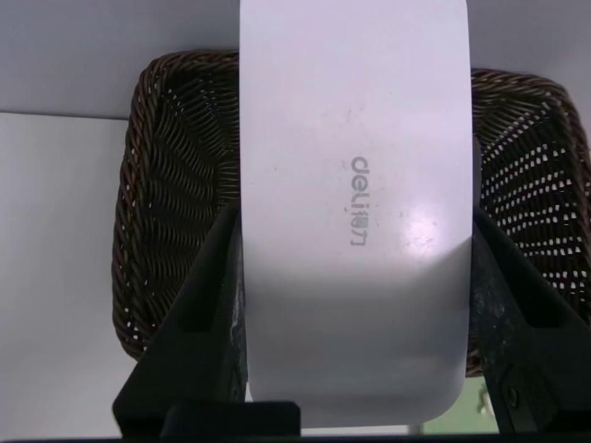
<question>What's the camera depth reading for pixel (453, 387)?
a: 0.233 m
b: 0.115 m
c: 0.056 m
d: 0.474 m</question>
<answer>b</answer>
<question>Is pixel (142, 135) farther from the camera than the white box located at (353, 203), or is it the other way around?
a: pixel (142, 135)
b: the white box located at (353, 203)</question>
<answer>a</answer>
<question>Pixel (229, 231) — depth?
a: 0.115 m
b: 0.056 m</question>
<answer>a</answer>
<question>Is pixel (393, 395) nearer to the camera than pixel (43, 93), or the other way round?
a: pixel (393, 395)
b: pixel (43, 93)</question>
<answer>a</answer>
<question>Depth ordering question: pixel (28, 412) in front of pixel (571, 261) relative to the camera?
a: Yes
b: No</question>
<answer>b</answer>
